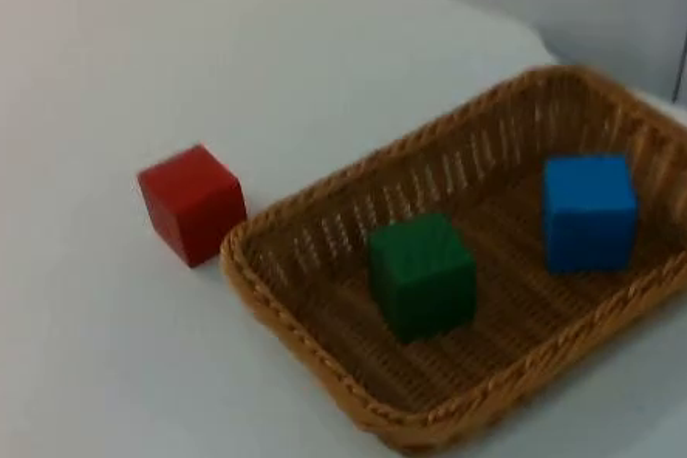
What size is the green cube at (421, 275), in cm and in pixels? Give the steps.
Real span ≈ 6.8 cm
Edges: (407, 221), (438, 333)
Span in the image = √((438 - 407)² + (333 - 221)²) = 116 px
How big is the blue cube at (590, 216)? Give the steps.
Real span ≈ 6.9 cm
Edges: (590, 157), (590, 270)
Span in the image = 270 - 157 = 113 px
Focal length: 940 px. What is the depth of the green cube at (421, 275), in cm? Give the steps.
Depth = focal length · real span / span in the image = 940 · 6.8 / 116 = 55.1 cm
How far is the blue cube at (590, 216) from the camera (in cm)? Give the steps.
Depth = focal length · real span / span in the image = 940 · 6.9 / 113 = 57.4 cm
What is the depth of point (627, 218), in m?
0.557
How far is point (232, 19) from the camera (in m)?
0.811
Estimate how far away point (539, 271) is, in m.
0.595
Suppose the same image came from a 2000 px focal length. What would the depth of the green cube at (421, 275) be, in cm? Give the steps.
Depth = focal length · real span / span in the image = 2000 · 6.8 / 116 = 117.2 cm
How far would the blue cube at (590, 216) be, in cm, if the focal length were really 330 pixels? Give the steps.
Depth = focal length · real span / span in the image = 330 · 6.9 / 113 = 20.2 cm
